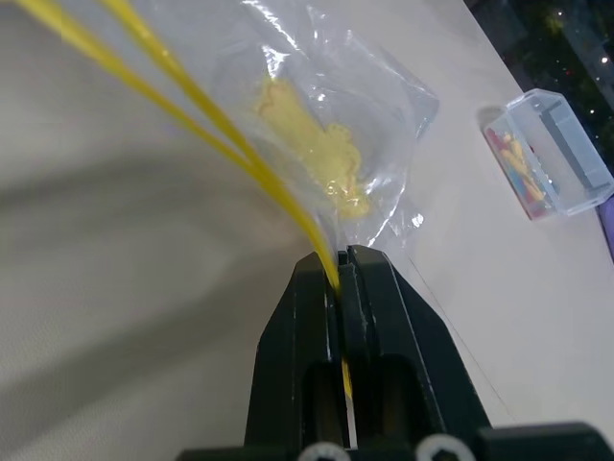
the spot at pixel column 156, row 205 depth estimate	10 cm
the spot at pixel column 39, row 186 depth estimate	9 cm
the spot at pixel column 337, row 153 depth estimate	12 cm
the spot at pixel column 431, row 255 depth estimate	18 cm
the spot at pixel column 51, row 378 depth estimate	8 cm
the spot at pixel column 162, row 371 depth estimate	9 cm
